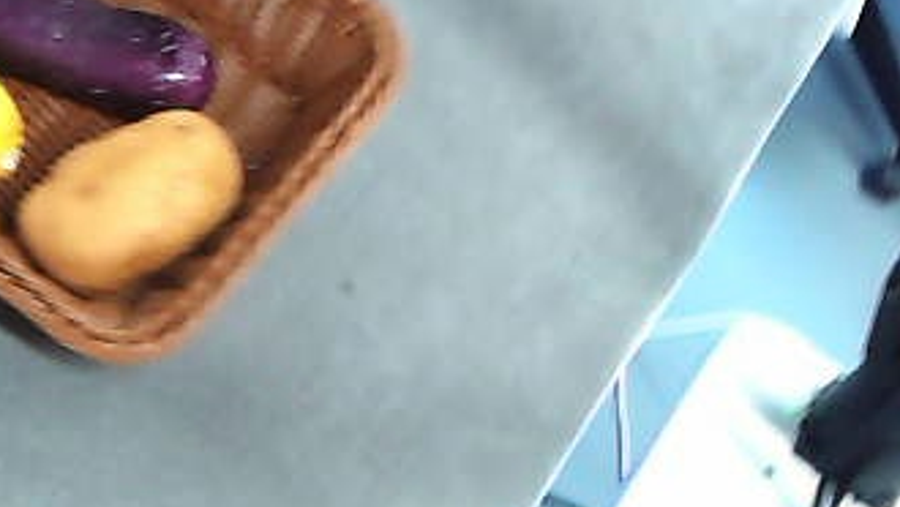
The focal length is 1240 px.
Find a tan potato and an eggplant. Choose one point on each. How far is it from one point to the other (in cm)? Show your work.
Tan potato: pixel (132, 197), depth ≈ 50.8 cm
Eggplant: pixel (132, 61), depth ≈ 53.6 cm
Gap across the image ≈ 6.4 cm
Depth gap = 53.6 − 50.8 = 2.8 cm
Total distance = √(gap across the image² + depth gap²) = √(6.4² + 2.8²) = 7.0 cm
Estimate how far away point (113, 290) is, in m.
0.51
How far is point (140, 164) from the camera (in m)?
0.51
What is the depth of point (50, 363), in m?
0.52
